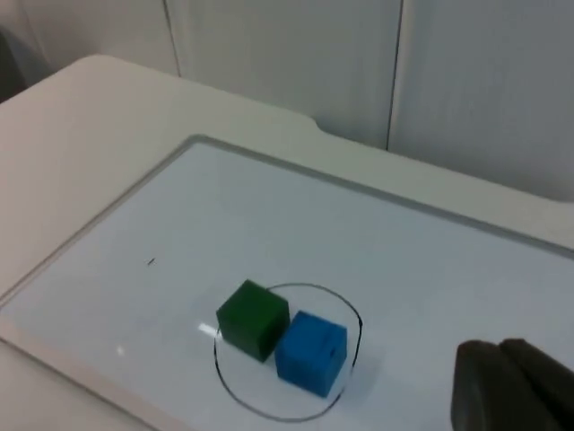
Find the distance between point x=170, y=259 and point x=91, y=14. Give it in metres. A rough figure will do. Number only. 0.55
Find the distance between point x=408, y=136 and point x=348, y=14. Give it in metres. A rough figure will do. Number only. 0.19
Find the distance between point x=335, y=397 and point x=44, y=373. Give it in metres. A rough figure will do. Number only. 0.28
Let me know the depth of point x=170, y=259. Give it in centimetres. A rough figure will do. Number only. 63
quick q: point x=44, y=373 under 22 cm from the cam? No.
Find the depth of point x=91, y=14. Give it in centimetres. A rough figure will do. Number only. 95
